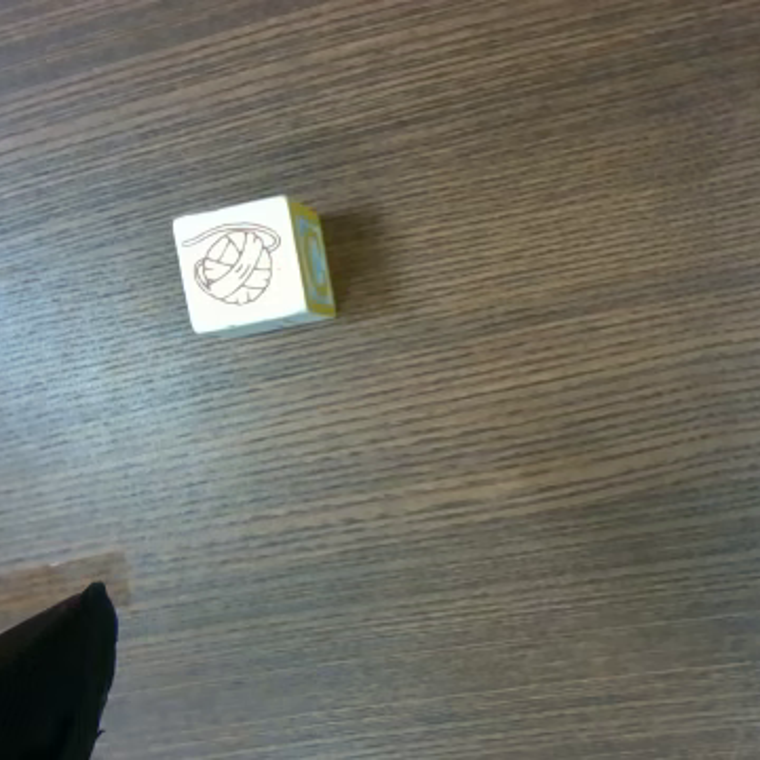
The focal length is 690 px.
Query: For a two-finger grasp, how wide is the cube at pixel 252,243? Tell me briefly.
Result: Roughly 1.4 inches.
